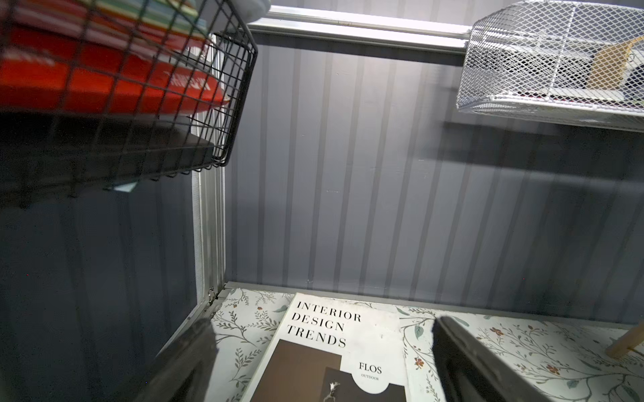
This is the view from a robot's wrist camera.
### Should the TCP slide left or right to align with the book @ (334, 350)?
right

### Along the approach axis only, how far from the fingertips to the book @ (334, 350)?
4 inches

### What vertical jog, in the gripper's frame, puts the fingertips in line with the book @ (334, 350)?
8 inches down

